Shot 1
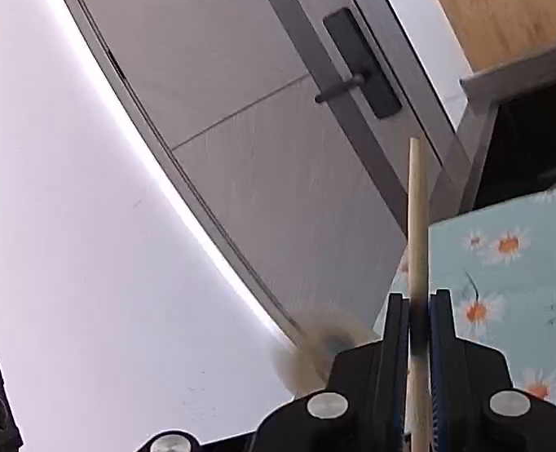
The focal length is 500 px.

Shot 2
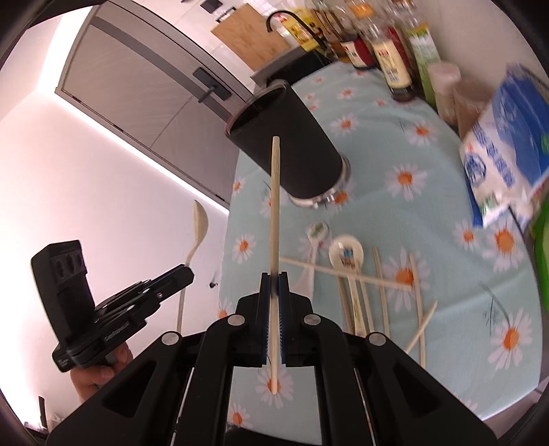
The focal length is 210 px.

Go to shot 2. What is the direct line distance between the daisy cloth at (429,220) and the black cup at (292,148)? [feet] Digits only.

0.6

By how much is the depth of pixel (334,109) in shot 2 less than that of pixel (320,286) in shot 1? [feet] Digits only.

4.1

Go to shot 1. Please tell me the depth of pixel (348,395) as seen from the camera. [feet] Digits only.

0.3

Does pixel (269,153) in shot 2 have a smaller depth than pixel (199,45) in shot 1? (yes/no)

yes

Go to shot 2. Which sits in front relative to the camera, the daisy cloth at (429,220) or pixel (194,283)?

daisy cloth at (429,220)

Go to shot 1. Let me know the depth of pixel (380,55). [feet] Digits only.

3.5

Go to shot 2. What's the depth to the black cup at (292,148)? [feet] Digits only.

0.8

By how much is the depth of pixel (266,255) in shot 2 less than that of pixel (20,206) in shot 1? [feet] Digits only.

3.2

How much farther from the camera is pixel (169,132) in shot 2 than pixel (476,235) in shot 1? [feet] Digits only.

2.3

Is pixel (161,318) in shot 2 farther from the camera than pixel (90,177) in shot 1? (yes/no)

no

